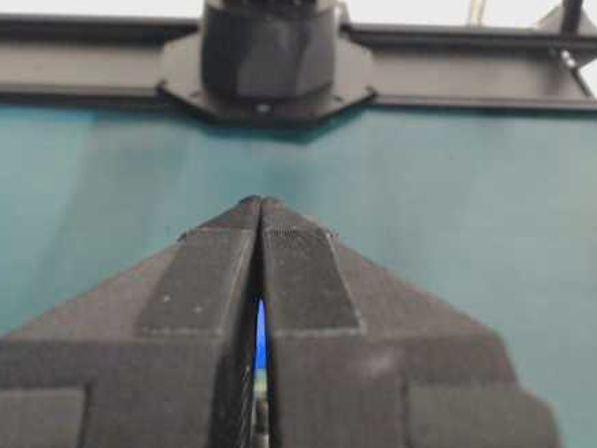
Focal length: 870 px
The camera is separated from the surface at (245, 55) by 29 inches.
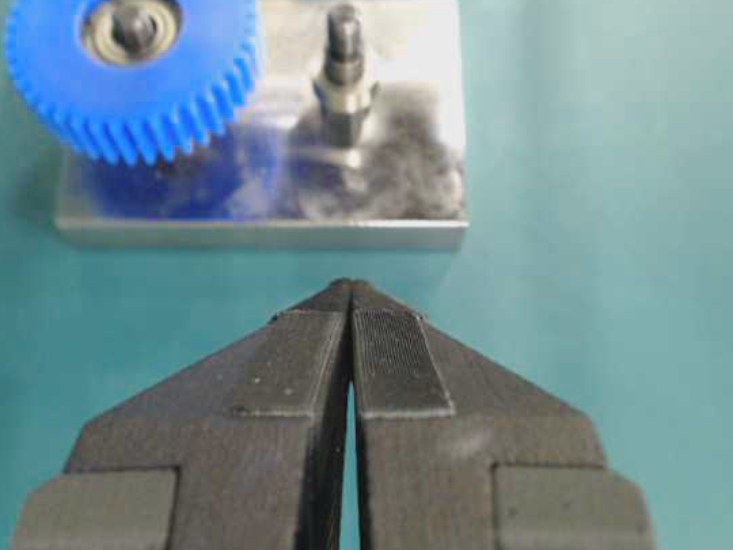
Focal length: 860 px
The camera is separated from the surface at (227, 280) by 13 inches.
